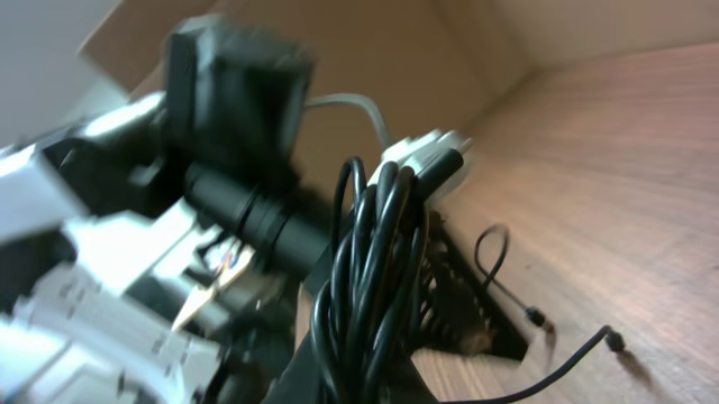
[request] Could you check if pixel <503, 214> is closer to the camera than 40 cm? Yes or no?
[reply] No.
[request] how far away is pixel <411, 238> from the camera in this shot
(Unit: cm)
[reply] 9.2 cm.
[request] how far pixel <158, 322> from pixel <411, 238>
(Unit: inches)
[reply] 15.3 in.
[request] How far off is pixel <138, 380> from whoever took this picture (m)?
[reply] 0.353 m.
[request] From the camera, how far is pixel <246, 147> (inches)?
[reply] 7.5 in.
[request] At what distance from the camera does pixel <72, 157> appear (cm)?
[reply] 20.7 cm.
